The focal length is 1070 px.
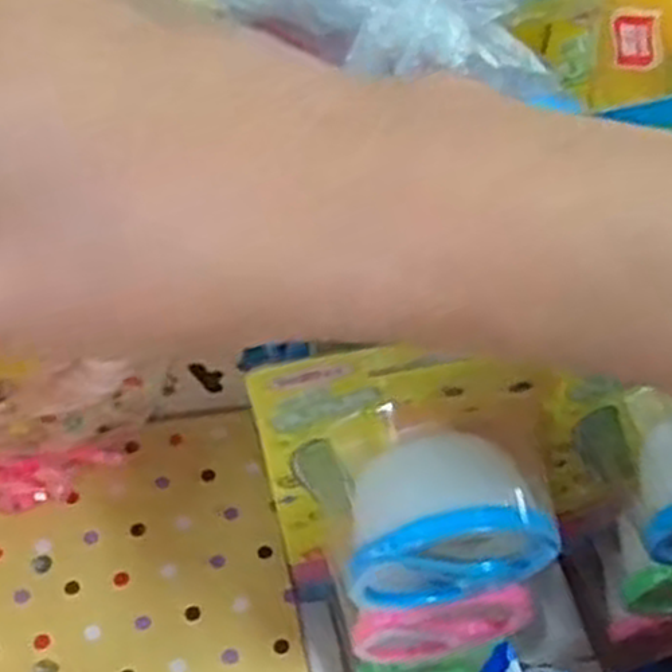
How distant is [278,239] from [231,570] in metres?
0.202

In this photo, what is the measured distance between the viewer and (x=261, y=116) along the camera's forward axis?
17.6 cm

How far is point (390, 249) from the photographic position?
16.8cm

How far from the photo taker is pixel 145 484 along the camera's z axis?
37.0 cm

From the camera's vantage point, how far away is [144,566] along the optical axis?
1.151 feet

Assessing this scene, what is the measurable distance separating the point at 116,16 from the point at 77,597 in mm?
212

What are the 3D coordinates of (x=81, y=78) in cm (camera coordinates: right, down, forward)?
(-4.3, -4.4, 17.9)

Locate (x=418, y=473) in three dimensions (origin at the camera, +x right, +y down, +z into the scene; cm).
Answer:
(2.0, 3.2, 25.6)

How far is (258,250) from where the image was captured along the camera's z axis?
17.1cm

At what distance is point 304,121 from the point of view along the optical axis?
175 millimetres

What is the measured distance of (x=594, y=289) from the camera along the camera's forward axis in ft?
0.544

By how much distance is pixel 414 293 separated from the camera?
0.169 m

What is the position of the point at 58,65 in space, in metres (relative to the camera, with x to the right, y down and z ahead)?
(-0.047, -0.046, 0.180)

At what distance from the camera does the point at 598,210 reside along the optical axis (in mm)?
164
